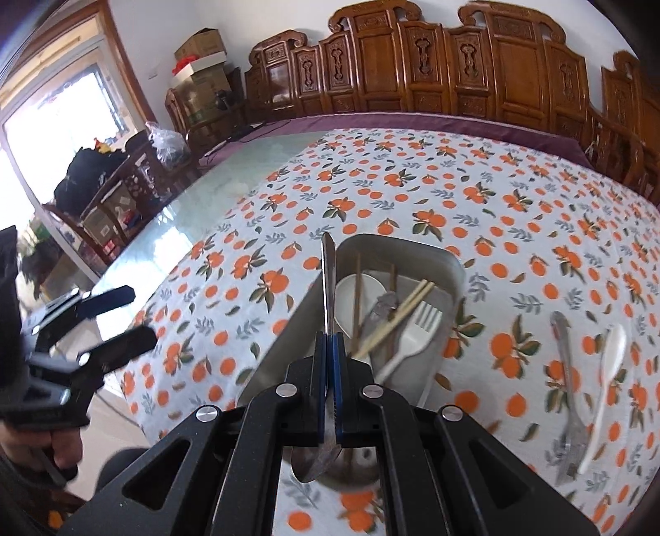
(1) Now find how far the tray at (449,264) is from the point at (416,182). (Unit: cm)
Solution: 23cm.
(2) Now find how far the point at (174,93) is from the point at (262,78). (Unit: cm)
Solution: 66cm.
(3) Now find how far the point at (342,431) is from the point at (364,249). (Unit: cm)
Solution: 21cm.
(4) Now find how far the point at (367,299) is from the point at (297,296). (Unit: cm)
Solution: 9cm.
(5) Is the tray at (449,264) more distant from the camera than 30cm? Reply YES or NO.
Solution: NO.
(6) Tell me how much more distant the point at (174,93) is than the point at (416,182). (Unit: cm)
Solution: 81cm.
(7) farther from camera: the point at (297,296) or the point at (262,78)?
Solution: The point at (262,78).
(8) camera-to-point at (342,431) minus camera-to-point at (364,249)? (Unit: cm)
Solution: -19cm.
